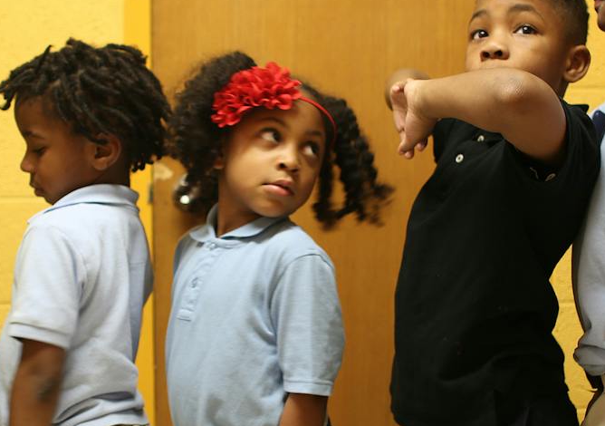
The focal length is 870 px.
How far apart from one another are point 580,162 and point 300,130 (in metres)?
0.45

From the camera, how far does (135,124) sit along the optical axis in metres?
1.49

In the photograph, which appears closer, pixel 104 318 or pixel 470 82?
pixel 470 82

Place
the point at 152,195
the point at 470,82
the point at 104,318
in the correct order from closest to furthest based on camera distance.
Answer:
the point at 470,82 < the point at 104,318 < the point at 152,195

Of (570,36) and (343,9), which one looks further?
(343,9)

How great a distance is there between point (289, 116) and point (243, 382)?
0.44 m

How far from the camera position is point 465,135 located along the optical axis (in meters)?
1.43

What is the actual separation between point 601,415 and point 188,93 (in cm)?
85

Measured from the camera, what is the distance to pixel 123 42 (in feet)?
6.78

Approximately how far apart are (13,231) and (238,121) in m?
0.86

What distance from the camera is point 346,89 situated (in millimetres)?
2066

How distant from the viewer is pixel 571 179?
1.22m

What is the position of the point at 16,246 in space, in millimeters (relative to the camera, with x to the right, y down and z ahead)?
(-671, 79, 2047)

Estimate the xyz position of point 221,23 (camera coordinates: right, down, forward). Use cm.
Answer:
(-19, -44, 207)

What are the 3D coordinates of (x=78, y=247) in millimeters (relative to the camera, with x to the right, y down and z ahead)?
(-352, 55, 1367)

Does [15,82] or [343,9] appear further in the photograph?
[343,9]

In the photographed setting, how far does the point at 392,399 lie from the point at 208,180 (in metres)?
0.50

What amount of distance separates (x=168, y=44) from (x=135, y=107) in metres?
0.61

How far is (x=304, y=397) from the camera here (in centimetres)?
132

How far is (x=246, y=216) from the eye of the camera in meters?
1.47

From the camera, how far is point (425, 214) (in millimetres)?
1410

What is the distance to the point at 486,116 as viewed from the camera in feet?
3.84

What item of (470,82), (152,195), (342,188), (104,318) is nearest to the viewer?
(470,82)
